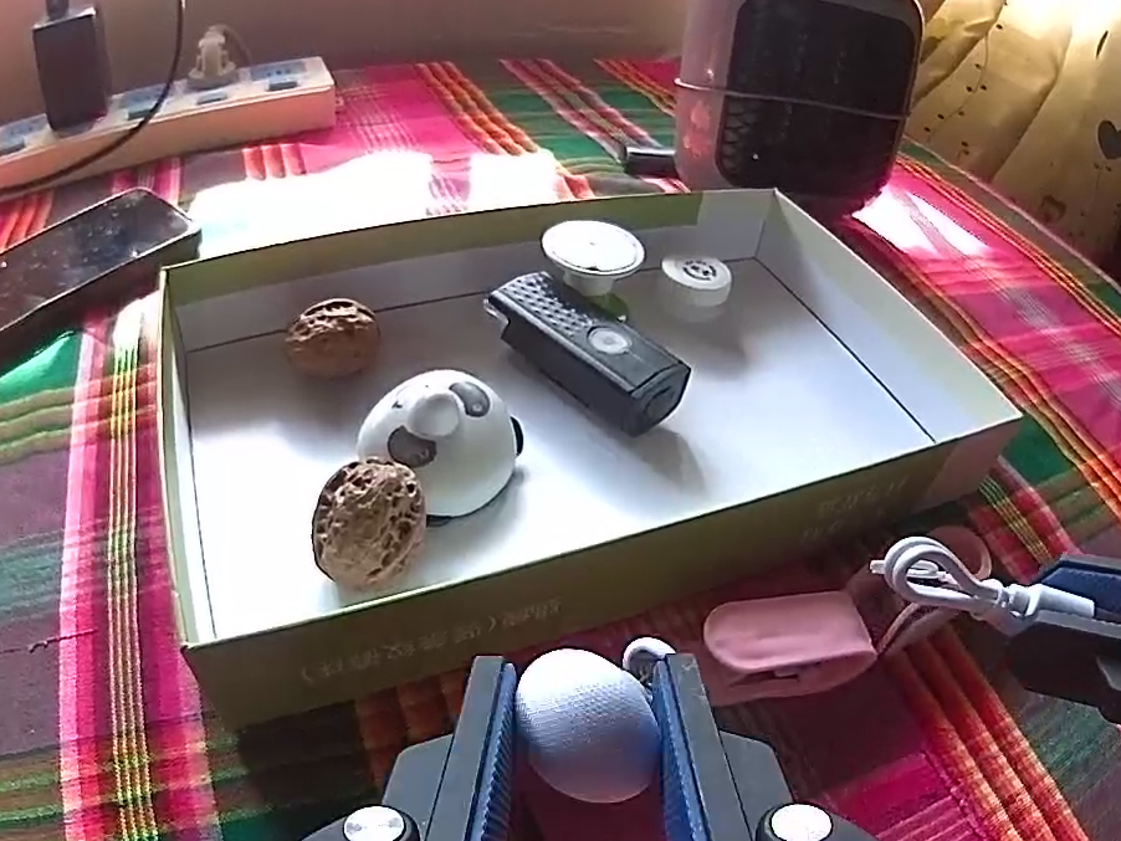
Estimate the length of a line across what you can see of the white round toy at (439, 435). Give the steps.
Real span ≈ 4.1 cm
Edges: (390, 390), (502, 493)
Apparent span = √((502 − 390)² + (493 − 390)²) = 152 px
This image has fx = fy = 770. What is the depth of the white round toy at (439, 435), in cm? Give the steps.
Depth = focal length × real span / apparent span = 770 × 4.1 / 152 = 20.8 cm
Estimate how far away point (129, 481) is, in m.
0.199
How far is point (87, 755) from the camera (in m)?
0.143
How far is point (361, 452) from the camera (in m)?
0.197
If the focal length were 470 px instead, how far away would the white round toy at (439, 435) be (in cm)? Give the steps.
Depth = focal length × real span / apparent span = 470 × 4.1 / 152 = 12.7 cm
